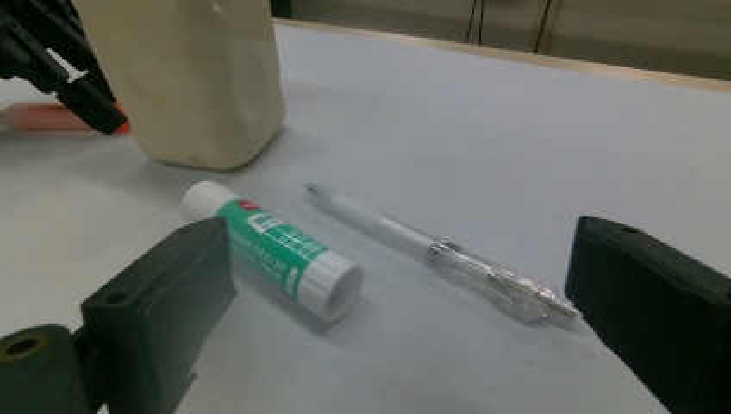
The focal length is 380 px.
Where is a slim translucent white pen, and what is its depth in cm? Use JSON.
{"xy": [524, 297], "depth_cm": 15.3}
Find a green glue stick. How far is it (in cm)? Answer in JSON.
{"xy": [293, 261], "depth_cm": 14.6}
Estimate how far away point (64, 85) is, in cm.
24.9
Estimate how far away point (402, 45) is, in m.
0.42
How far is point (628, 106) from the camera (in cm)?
29.8
